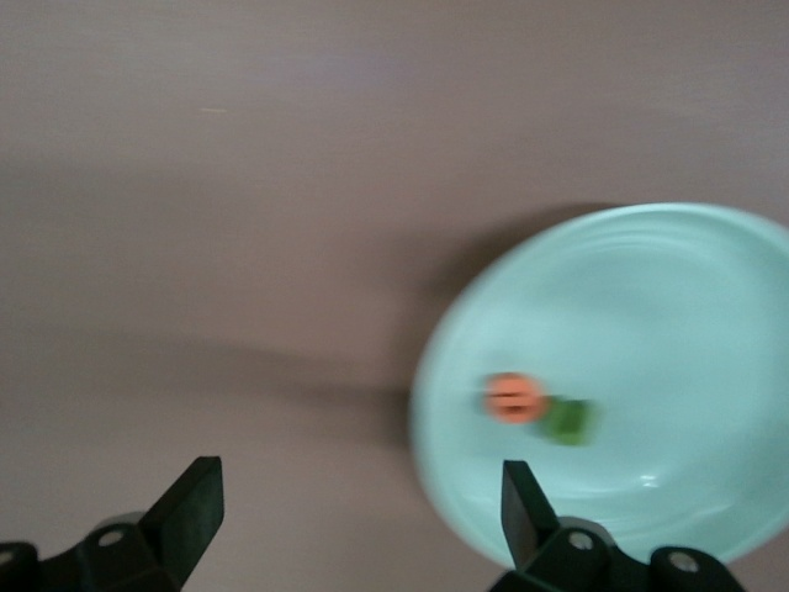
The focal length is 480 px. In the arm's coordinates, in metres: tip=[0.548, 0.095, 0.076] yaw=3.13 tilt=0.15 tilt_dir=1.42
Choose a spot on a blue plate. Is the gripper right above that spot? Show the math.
Blue plate: at (647, 311)
Spot straight below the gripper: (378, 372)
Gap right in the image ≈ 0.130 m
Gap up in the image ≈ 0.034 m
Image right, in the arm's axes = (cos(yaw), sin(yaw)) = (cos(3.13), sin(3.13)) = (-1.000, 0.012)
Image up, in the arm's axes = (-sin(yaw), cos(yaw)) = (-0.012, -1.000)
Move = gap right · image right + gap up · image up = 0.130 · (-1.000, 0.012) + 0.034 · (-0.012, -1.000) = (-0.130, -0.032) m
New position = tip + move = (0.548, 0.095) + (-0.130, -0.032) = (0.418, 0.063) m
Length of the move = √((-0.130)² + (-0.032)²) = 0.134 m
Lined up (within 0.02 m)? 0.134 ≥ 0.02, so no
